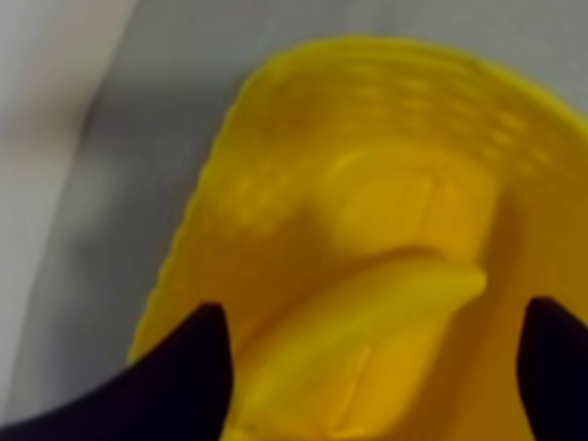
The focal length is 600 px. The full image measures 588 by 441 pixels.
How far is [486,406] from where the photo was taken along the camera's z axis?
333 mm

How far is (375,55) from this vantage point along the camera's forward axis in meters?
0.265

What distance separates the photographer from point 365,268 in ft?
1.176

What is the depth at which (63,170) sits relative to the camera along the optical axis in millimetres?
410

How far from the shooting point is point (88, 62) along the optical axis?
404 millimetres

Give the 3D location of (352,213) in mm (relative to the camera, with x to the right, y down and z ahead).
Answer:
(36, -4, 363)

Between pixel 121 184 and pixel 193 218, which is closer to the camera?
pixel 193 218

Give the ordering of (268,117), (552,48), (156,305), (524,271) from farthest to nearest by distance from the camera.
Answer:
(552,48), (524,271), (268,117), (156,305)

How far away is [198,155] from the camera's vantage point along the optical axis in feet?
1.304

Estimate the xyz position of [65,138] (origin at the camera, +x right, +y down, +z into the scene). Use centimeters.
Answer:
(-16.7, -5.8, 40.5)

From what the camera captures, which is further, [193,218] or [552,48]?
[552,48]

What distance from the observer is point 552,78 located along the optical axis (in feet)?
1.185

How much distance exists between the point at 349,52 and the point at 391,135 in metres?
0.102

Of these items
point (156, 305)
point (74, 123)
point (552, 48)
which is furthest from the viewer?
point (74, 123)

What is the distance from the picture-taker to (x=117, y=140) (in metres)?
0.412

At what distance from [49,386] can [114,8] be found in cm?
27.9

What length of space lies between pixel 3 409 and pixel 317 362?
25.4 cm

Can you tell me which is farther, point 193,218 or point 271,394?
point 271,394

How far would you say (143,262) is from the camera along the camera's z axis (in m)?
0.391

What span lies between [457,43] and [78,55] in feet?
0.868

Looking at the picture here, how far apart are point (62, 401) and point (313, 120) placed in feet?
0.865

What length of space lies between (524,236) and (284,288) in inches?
5.70

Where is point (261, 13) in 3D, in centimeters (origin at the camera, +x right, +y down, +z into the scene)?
(-2.6, -14.9, 40.9)
